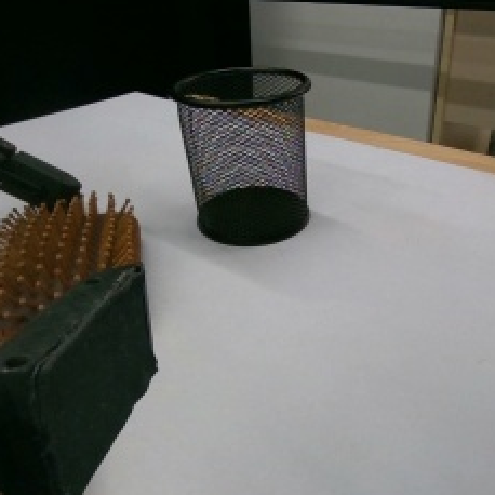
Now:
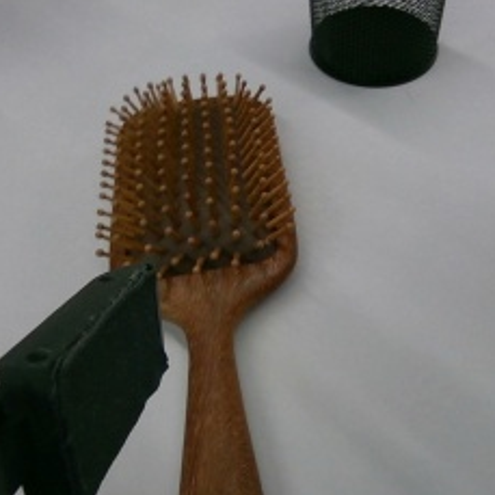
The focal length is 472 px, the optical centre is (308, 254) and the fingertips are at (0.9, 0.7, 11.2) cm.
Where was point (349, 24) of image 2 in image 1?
[228, 201]
